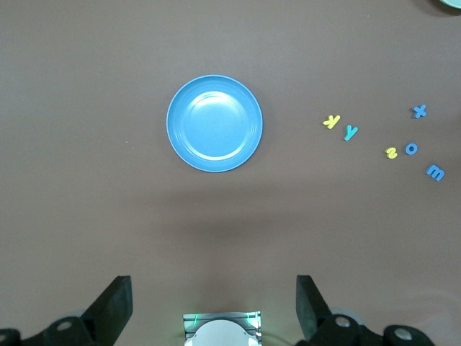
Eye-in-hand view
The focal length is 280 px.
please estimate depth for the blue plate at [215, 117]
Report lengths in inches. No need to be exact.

23 inches

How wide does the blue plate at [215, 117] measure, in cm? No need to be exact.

20 centimeters

